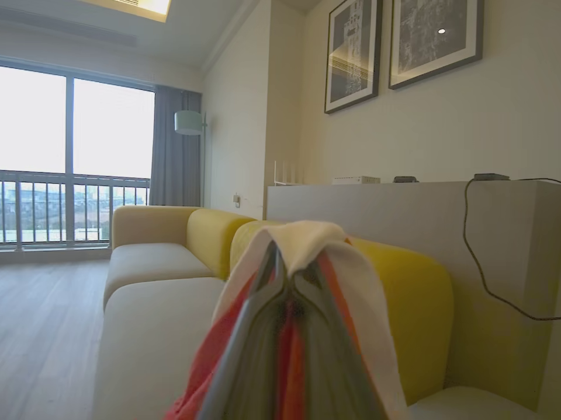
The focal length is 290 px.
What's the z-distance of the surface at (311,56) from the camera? 6.5 feet
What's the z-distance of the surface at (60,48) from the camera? 8.8 feet
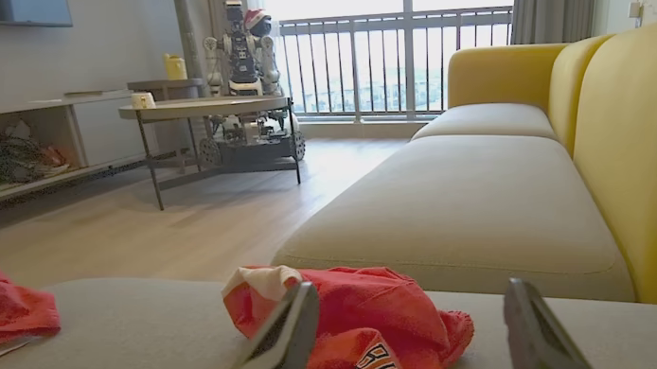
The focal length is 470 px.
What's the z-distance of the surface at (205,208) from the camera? 7.2 feet
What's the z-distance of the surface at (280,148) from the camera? 9.5 feet
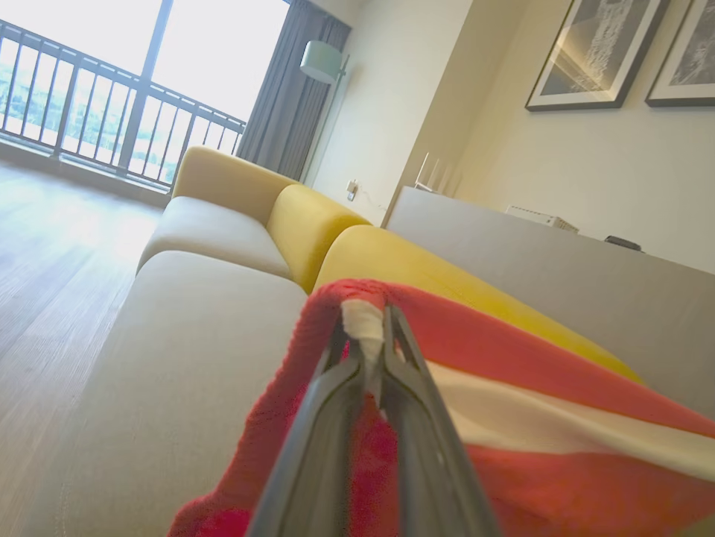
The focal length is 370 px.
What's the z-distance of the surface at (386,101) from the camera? 6.9 feet
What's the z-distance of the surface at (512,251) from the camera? 3.5 feet
